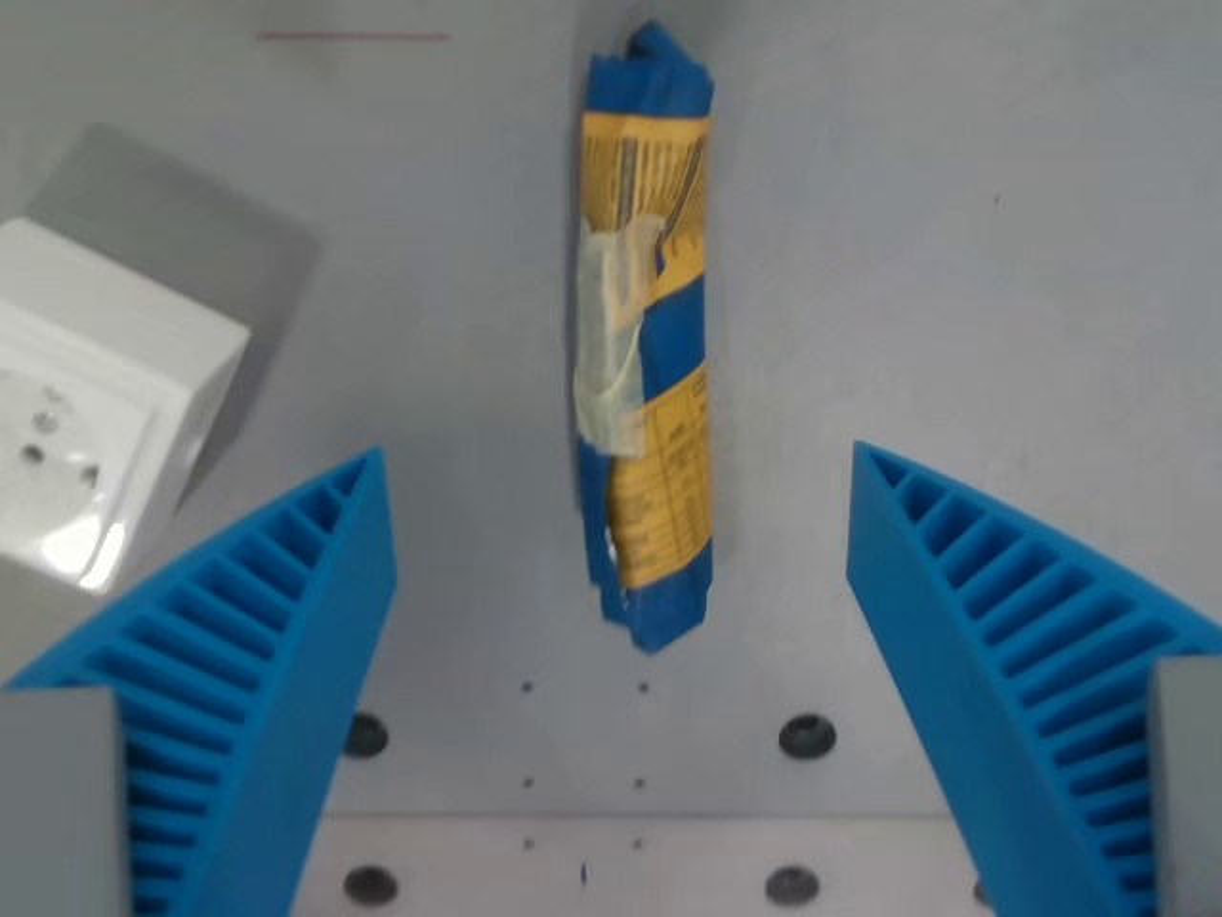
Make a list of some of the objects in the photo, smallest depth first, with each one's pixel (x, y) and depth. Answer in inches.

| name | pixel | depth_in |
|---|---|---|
| white power socket | [113, 383] | 10.3 |
| blue and yellow packet | [648, 520] | 11.5 |

